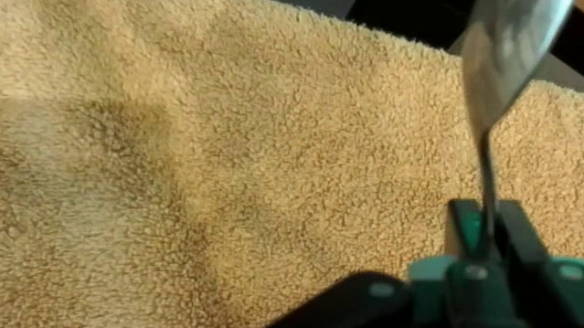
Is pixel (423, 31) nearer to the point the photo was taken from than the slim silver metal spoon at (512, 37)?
No

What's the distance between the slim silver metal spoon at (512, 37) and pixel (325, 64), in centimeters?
~20.8 cm

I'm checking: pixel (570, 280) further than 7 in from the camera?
No

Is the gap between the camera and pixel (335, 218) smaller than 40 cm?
Yes

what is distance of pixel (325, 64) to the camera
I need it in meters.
~0.334 m

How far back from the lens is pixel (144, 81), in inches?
~11.9 in

